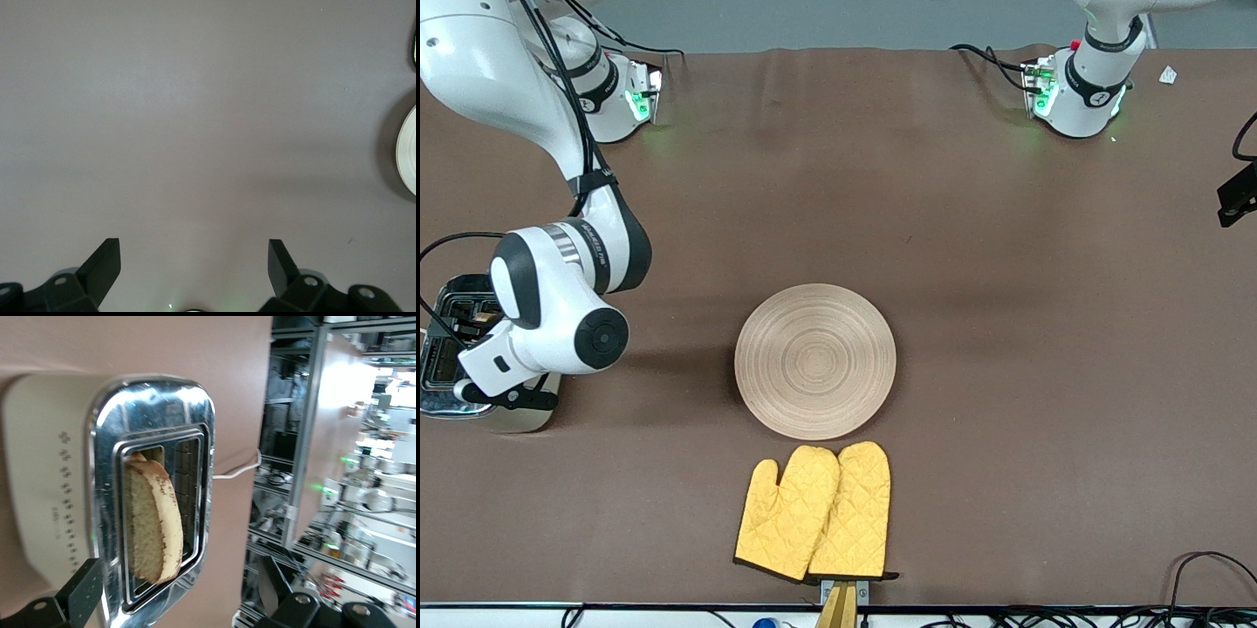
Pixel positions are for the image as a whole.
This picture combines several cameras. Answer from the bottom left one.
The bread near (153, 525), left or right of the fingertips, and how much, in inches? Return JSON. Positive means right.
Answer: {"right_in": -1.0}
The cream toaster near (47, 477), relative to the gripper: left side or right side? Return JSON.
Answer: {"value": "left"}
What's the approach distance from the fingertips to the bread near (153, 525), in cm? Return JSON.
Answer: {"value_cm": 4.4}
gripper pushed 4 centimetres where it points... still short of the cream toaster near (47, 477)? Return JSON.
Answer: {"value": true}
